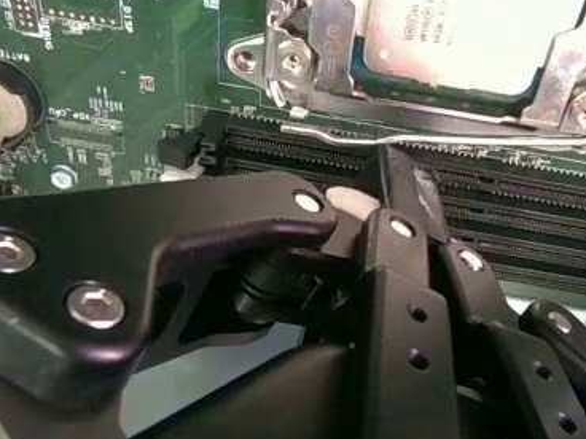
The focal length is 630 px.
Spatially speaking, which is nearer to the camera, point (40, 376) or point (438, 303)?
point (40, 376)

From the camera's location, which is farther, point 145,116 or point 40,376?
point 145,116

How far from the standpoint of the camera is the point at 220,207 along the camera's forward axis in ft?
0.323

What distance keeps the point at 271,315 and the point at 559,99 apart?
83 mm

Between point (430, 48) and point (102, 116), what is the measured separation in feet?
0.299

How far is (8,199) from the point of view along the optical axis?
0.080 metres

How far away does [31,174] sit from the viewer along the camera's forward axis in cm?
19.4

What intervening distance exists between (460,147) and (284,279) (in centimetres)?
7.4

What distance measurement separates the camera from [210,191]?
101mm

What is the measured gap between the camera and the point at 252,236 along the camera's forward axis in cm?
9.9

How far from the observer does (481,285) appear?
0.115 meters

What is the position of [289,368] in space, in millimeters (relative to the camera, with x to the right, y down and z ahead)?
(0, 19, 82)

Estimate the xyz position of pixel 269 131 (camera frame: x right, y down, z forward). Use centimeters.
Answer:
(-0.6, -2.3, 16.4)

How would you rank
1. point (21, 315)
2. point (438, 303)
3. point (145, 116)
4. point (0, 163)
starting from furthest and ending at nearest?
point (0, 163)
point (145, 116)
point (438, 303)
point (21, 315)

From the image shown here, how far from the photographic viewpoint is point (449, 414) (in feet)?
0.244

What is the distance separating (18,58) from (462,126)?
11.6 centimetres

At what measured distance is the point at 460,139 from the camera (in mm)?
157

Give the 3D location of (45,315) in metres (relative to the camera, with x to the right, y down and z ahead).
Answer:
(-0.026, 0.010, 0.068)

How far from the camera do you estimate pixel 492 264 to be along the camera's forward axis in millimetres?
182

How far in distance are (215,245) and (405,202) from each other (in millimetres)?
49

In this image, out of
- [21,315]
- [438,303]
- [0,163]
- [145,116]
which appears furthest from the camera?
[0,163]
